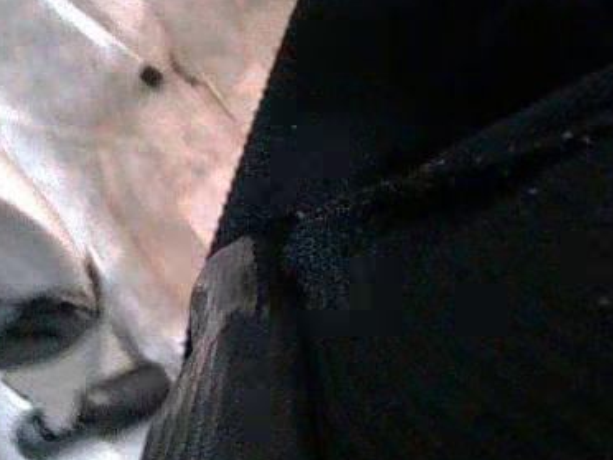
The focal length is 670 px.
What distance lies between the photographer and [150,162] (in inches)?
33.61

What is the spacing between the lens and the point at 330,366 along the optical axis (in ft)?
0.22

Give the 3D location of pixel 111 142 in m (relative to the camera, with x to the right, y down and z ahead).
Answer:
(-0.260, -0.115, 0.865)

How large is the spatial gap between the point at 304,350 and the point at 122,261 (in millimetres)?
755

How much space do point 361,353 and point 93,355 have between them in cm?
48.3

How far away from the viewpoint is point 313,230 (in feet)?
0.30

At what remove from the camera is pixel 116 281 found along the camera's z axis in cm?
77.8

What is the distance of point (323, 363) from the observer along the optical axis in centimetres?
6.8

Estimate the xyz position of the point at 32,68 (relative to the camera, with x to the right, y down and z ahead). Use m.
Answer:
(-0.389, -0.229, 0.914)

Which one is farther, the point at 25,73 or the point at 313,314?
the point at 25,73

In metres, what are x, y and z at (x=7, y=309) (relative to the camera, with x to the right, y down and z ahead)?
(-0.196, 0.052, 0.416)

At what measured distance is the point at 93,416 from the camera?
697mm

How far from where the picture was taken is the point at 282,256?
0.307 feet

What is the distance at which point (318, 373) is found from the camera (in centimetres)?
6.7

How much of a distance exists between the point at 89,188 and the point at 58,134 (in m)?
0.10

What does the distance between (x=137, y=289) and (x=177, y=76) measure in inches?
12.45

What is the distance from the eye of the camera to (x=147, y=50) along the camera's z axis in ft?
3.06

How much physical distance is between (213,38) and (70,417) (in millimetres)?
557

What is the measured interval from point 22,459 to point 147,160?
0.40m
